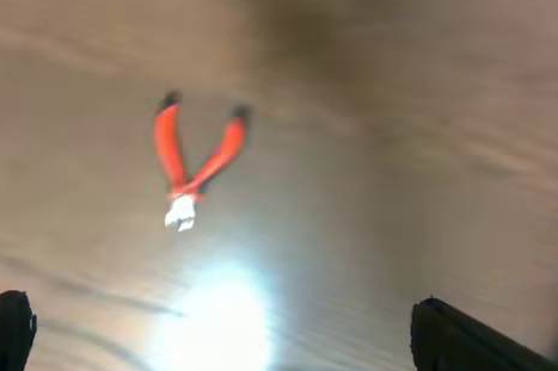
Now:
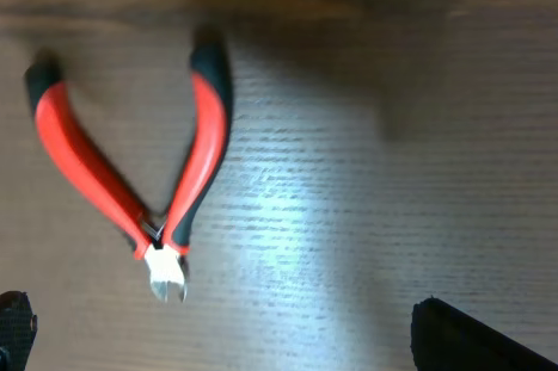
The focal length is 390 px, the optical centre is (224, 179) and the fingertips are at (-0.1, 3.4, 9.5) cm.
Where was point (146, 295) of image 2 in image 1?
[162, 224]
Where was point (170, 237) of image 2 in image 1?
[193, 188]
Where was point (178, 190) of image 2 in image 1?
[207, 165]
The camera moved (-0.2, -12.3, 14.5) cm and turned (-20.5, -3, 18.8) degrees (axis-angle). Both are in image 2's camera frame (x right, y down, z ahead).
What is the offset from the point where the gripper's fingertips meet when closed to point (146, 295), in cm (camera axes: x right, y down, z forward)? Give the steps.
In image 1: (162, 224)
Lens distortion: small
Without the rotation = (162, 224) rotated by (20.5, 3, -18.8) degrees = (177, 100)
Parallax in y = 100 - 295 = -195 px
Pixels from centre = 100 - 179 = -79 px
Depth = (focal length * move down - pixels from centre * move ahead) / parallax = (390 * (-12.3) - (-79) * 14.5) / (-195) = (-4797 - (-1145.5)) / (-195) = -3651.5 / (-195) = 18.7 cm
Right of the camera = (x - centre x) * depth / focal length = (146 - 224) * 18.7 / 390 = -3.7 cm
Down from the camera = (y - centre y) * depth / focal length = (295 - 179) * 18.7 / 390 = 5.6 cm
Offset = (right, down, depth) - fingertips = (-3.7, 5.6, 18.7) - (-0.1, 3.4, 9.5) = (-3.6, 2.2, 9.2) cm
Between the fingers? no
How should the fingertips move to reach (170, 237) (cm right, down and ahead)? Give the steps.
In image 1: (193, 188)
Lens distortion: small
Without the rotation = (193, 188) rotated by (20.5, 3, -18.8) degrees = (193, 53)
Parallax in y = 53 - 237 = -184 px
Pixels from centre = 53 - 179 = -126 px
Depth = (focal length * move down - pixels from centre * move ahead) / parallax = (390 * (-12.3) - (-126) * 14.5) / (-184) = (-4797 - (-1827)) / (-184) = -2970 / (-184) = 16.1 cm
Right of the camera = (x - centre x) * depth / focal length = (170 - 224) * 16.1 / 390 = -2.2 cm
Down from the camera = (y - centre y) * depth / focal length = (237 - 179) * 16.1 / 390 = 2.4 cm
Offset = (right, down, depth) - fingertips = (-2.2, 2.4, 16.1) - (-0.1, 3.4, 9.5) = (-2.1, -1.0, 6.6) cm
Between the fingers? no
